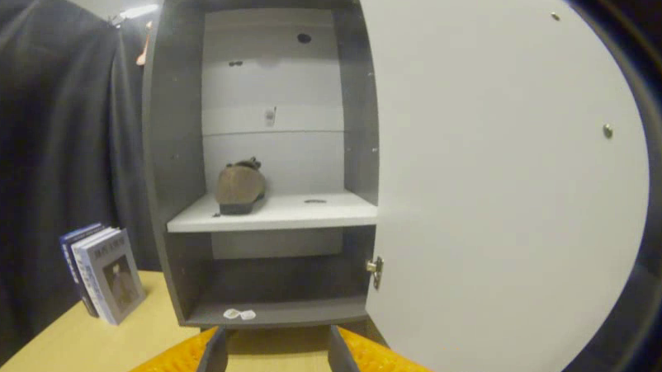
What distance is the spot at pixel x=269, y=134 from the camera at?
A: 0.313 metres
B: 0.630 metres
B: 0.630 metres
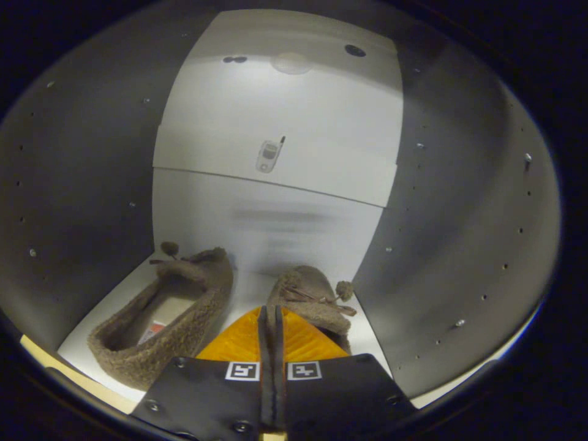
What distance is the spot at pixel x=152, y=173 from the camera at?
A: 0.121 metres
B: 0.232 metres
B: 0.232 metres
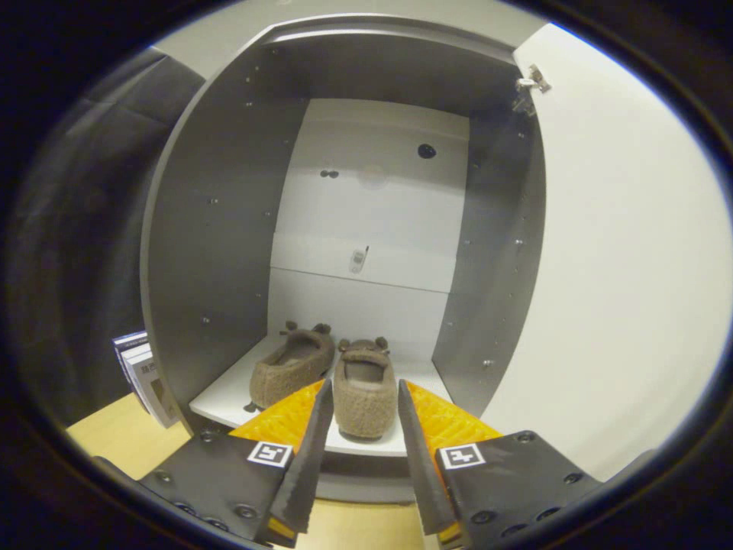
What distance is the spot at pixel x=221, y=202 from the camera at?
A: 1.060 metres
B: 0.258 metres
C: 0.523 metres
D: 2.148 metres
B: 0.258 metres
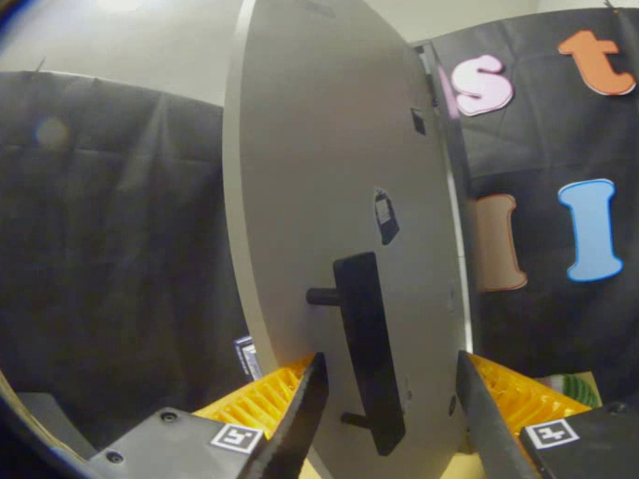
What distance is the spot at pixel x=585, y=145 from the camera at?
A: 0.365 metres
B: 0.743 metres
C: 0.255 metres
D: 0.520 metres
D: 0.520 metres
